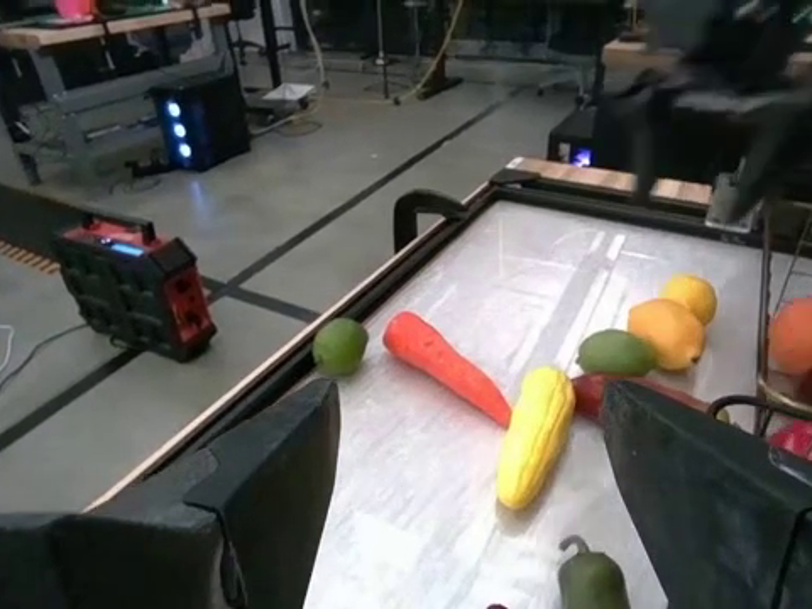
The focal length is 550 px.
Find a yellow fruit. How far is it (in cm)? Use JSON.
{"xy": [663, 322], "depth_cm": 46.5}
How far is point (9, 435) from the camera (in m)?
1.561
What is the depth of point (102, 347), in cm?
188.0
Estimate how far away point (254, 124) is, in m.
3.801
